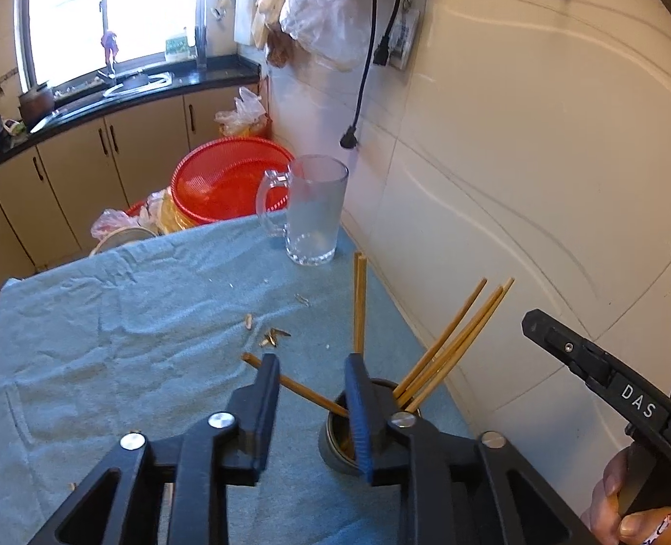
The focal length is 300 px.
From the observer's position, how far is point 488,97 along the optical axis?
0.305 m

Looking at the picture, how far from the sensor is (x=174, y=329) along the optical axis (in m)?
0.346

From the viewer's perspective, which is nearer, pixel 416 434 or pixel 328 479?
pixel 416 434

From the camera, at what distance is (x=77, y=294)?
34.5cm

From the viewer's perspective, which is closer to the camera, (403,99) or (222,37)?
(403,99)

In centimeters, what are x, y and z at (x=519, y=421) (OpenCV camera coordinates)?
(29.9, 23.1, 36.8)

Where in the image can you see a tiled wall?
[534,155]

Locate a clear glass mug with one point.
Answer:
(310, 209)

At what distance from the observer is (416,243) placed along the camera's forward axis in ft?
1.755

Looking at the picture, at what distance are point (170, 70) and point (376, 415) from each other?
1.859 meters

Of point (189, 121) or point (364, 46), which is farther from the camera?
point (189, 121)

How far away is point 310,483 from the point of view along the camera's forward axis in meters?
0.256

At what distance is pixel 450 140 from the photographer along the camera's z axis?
1.292 ft

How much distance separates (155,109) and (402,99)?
1.092 m

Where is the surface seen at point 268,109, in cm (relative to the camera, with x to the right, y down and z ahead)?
(-26.3, -67.7, 108.3)

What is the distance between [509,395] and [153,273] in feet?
1.941

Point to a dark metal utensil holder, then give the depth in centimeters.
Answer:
[338, 448], 20.9 centimeters

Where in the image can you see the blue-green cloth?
[120, 350]

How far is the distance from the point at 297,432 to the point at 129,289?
0.321m

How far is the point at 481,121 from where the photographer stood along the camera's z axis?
332 millimetres

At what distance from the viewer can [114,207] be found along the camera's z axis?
1.166 m
